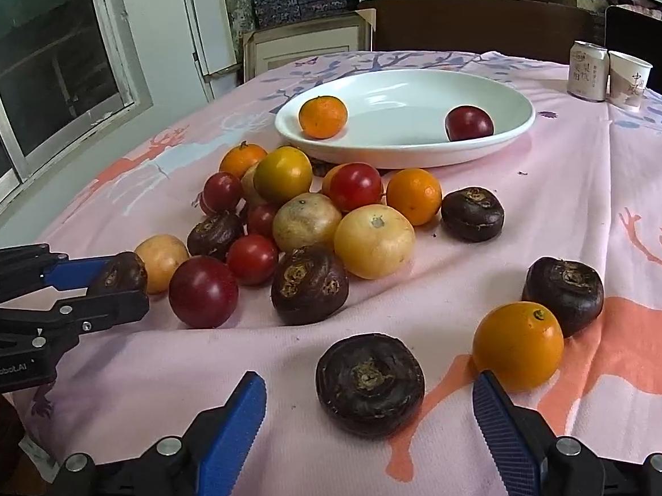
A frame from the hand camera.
The dark brown fruit @ (370,381) is the target. Which way does the orange fruit @ (518,343) have to move in the image to reach it, right or left?
Answer:
left
For the orange fruit @ (518,343) to reach the location of the dark red round fruit @ (202,286), what distances along the camera's left/right, up/down and forward/back are needed? In cm, please. Count left and up and forward as positive.
Answer:
[+14.0, +2.1, +4.3]
relative to the dark brown fruit @ (370,381), is the dark red round fruit @ (202,286) down or up in the photo
Answer:
up
Is the width of the dark brown fruit @ (370,381) small enough for fingers that open to 8 cm?
Answer:
Yes
